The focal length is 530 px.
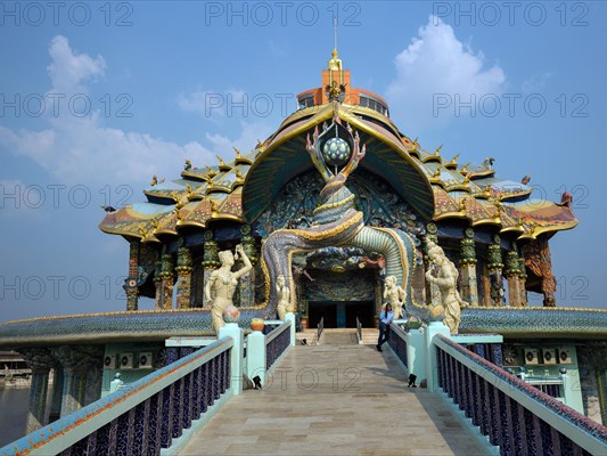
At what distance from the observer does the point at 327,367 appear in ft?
34.1

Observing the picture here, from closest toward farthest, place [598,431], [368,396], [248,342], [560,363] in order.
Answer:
[598,431] → [368,396] → [248,342] → [560,363]

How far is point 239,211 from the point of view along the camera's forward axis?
73.1 ft

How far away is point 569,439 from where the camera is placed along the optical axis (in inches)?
132

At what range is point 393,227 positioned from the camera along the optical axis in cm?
2192

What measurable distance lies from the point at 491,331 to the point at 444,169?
1400 cm

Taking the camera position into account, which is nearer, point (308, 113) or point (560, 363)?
point (560, 363)

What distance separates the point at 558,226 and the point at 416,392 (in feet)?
64.8

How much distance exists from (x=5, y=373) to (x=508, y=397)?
49.5 metres

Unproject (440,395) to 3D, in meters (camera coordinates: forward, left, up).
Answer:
(7.30, -1.88, -2.29)

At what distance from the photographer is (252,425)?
5.92 metres

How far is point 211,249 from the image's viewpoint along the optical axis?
22791 millimetres

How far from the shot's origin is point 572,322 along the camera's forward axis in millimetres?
14340

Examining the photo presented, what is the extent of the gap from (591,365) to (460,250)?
297 inches

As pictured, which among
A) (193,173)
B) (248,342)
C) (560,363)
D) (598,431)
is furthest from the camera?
(193,173)

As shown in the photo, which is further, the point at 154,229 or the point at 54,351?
the point at 154,229

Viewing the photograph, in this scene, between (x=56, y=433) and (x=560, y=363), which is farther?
(x=560, y=363)

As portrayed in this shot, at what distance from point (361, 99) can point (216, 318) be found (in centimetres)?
2234

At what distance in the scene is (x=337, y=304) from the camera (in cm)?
2355

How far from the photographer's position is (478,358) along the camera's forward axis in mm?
5628

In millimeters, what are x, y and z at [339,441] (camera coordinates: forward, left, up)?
(5200, -356, -2081)

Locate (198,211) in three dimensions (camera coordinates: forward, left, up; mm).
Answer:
(23165, 4516, 713)

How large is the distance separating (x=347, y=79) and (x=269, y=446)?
2695 cm
